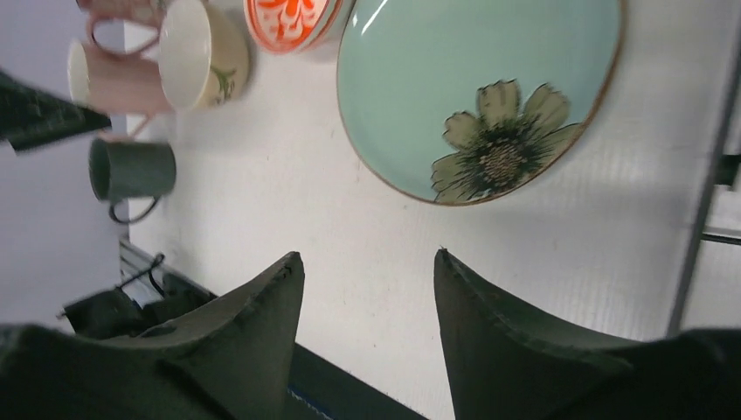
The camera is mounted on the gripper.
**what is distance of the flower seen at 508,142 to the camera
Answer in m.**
Estimated at 0.24 metres.

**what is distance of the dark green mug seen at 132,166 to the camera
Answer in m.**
Estimated at 0.51 metres.

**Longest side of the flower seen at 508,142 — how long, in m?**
Best guess, 0.10 metres.

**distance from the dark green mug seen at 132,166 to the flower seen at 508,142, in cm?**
Best guess: 49 centimetres.

